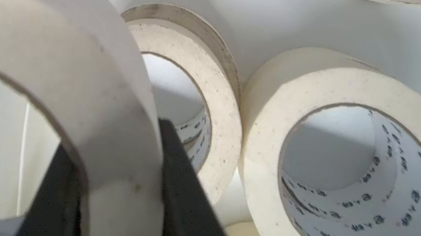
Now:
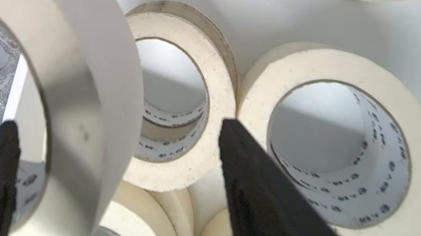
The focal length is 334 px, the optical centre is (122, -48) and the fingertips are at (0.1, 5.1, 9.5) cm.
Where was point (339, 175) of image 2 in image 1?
[348, 194]
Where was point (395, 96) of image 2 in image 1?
out of view
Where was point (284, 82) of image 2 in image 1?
[299, 106]
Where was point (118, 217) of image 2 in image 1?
out of view
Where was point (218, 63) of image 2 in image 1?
[222, 82]
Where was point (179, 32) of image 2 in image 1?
[176, 46]
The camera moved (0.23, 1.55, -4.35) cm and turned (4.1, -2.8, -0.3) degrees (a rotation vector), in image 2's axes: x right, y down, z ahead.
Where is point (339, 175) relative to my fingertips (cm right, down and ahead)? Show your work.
In image 1: (348, 194)
Lens distortion: small
Without the rotation = (348, 194) rotated by (-4.1, 2.8, 0.3) degrees = (386, 244)
Shift in y = 244 − 175 = 69 px
Pixels from centre = 244 − (-48) = 292 px
Depth = (focal length × move down − pixels from centre × move ahead) ÷ shift = (334 × 1.55 − 292 × (-4.35)) ÷ 69 = (517.7 − (-1270.2)) ÷ 69 = 1787.9 ÷ 69 = 25.9 cm
Right of the camera ≈ 16.9 cm
Down from the camera ≈ 16.3 cm
From the fingertips = (right, down, depth) − fingertips = (16.9, 16.3, 25.9) − (0.1, 5.1, 9.5) = (16.8, 11.2, 16.4) cm
Between the fingers? no
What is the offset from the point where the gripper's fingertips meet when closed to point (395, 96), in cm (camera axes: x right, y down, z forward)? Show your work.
In image 1: out of view, so can't triangulate
Depth by eye ≈ 21.0 cm
Right of the camera ≈ 17.3 cm
Down from the camera ≈ 8.6 cm
From the fingertips = (right, down, depth) − fingertips = (17.3, 8.6, 21.0) − (0.1, 5.1, 9.5) = (17.2, 3.5, 11.5) cm
Between the fingers? no
